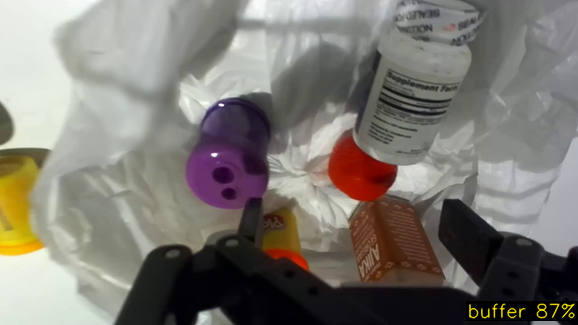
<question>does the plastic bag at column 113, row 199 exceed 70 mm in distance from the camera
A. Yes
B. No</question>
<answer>A. Yes</answer>
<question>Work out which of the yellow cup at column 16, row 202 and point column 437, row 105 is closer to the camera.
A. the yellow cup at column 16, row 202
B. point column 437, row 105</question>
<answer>B. point column 437, row 105</answer>
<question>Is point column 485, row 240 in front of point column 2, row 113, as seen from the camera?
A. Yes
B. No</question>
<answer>A. Yes</answer>
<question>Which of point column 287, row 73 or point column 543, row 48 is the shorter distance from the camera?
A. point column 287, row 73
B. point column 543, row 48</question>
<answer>B. point column 543, row 48</answer>
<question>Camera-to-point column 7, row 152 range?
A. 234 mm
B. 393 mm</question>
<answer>A. 234 mm</answer>
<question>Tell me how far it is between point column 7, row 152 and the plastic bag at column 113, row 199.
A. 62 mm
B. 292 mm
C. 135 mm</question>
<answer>C. 135 mm</answer>
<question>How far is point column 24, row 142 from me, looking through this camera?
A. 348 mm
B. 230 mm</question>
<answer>B. 230 mm</answer>
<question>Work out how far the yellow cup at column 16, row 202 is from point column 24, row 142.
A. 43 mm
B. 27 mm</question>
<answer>A. 43 mm</answer>
